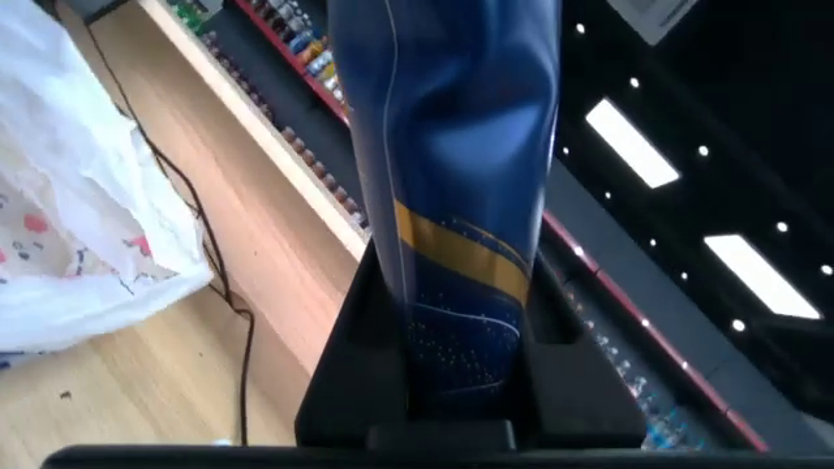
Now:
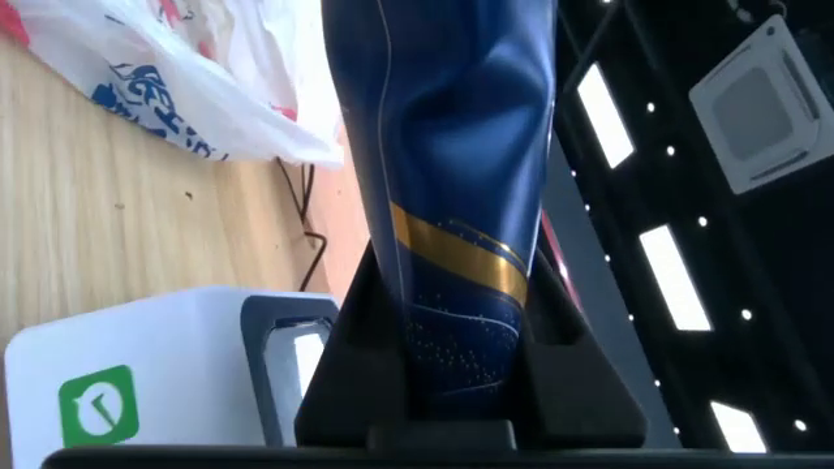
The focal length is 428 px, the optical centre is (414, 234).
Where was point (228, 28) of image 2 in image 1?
[48, 187]
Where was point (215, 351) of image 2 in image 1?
out of view
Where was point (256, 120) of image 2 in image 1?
[80, 316]
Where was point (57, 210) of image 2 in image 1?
out of view
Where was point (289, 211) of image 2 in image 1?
[209, 303]
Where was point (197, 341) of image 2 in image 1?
out of view
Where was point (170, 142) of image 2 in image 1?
[20, 364]
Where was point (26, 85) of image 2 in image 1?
out of view
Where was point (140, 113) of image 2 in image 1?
out of view
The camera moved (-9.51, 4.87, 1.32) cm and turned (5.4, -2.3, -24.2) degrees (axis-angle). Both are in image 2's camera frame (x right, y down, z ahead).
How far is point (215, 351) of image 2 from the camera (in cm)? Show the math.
Match in image 1: out of view, so can't triangulate
Estimated depth ≈ 11.5 cm
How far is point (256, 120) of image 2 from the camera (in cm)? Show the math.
Match in image 1: (80, 316)
Lens distortion: small
With the camera's turn undone = (80, 316) rotated by (-5.4, 2.3, 24.2) degrees = (92, 215)
Disparity in x = 92 - 256 = -164 px
Pixels from centre = 92 - 414 = -322 px
Depth = (focal length × move right - pixels from centre × move ahead) / disparity = (428 × (-9.51) - (-322) × 1.32) / (-164) = (-4070.28 - (-425.04)) / (-164) = -3645.24 / (-164) = 22.2 cm
